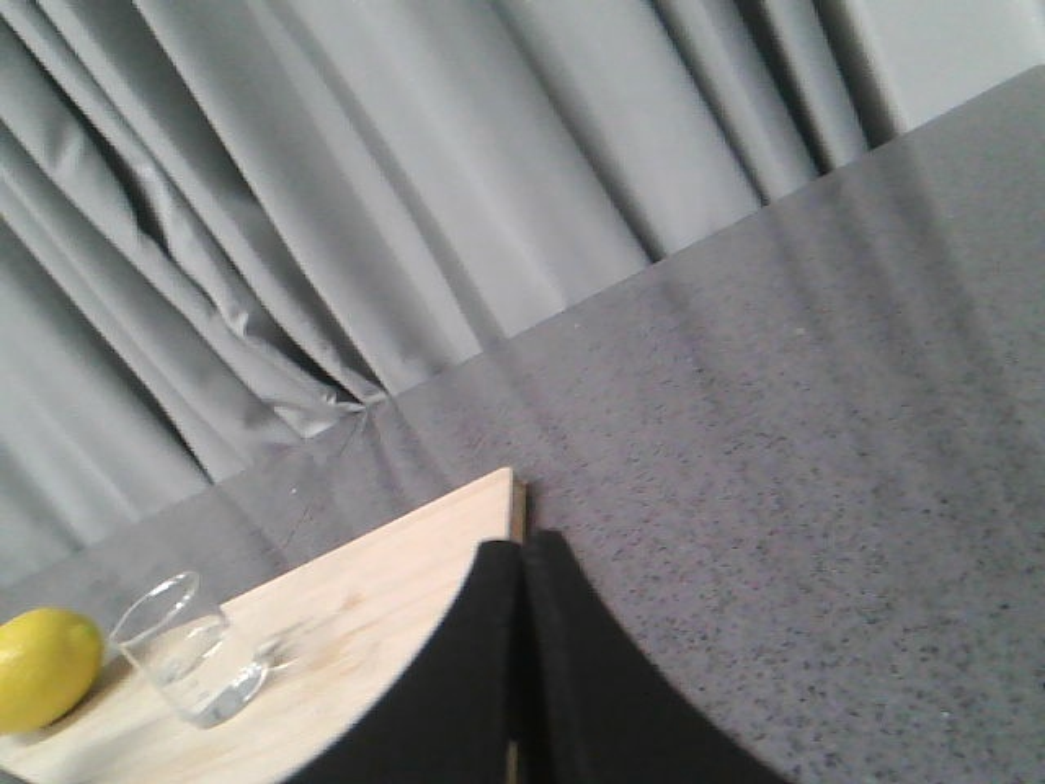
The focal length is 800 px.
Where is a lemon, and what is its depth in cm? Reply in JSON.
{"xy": [53, 645], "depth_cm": 46.8}
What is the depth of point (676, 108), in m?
0.69
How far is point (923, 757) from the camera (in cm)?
21.9
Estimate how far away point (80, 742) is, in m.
0.45
